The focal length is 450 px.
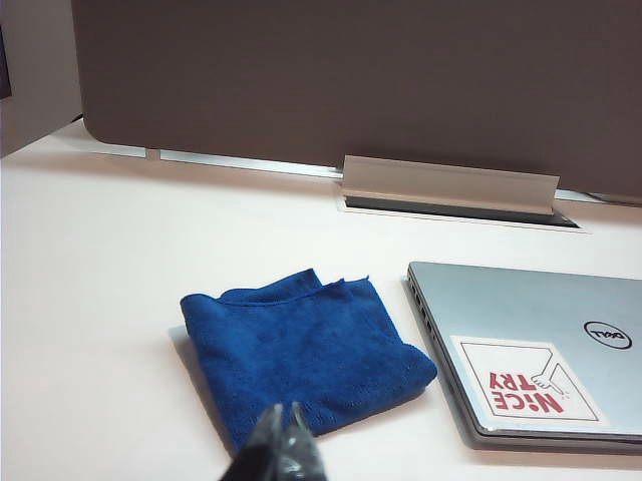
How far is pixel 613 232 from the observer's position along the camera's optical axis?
0.742 meters

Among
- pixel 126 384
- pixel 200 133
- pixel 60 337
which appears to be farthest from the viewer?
pixel 200 133

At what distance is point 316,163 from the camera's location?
2.695 feet

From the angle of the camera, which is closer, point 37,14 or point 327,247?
point 327,247

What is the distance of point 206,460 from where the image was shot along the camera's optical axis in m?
0.275

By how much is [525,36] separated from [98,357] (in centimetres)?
73.6

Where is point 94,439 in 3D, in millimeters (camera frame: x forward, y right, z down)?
(279, -143, 121)

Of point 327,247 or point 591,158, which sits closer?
point 327,247

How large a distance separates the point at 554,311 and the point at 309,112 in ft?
1.658

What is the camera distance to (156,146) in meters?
0.808

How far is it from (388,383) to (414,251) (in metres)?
0.286

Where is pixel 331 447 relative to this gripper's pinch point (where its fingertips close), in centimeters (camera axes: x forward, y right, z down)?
(19.8, 1.1, 9.4)

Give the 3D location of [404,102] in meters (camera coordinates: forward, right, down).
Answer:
(0.768, 0.127, -0.235)

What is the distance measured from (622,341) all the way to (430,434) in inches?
8.85

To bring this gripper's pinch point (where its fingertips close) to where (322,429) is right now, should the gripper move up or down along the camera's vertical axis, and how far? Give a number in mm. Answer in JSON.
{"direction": "down", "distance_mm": 85}

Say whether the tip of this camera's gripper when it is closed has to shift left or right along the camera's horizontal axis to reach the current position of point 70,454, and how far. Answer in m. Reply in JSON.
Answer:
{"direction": "left", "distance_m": 0.143}

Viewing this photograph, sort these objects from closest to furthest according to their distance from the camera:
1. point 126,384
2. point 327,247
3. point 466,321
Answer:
point 126,384, point 466,321, point 327,247

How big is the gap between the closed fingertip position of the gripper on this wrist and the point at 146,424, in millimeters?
240

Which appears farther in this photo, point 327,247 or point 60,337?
point 327,247

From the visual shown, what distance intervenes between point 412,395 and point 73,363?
0.252 metres

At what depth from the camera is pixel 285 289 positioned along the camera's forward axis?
418 mm

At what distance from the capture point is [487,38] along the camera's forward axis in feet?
2.368

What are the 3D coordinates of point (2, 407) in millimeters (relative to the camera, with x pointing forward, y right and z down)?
(292, -210, 107)

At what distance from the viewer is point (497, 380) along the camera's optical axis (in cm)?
34.5

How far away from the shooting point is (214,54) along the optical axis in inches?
28.75

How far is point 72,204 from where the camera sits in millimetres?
597

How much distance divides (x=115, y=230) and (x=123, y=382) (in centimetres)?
26.8
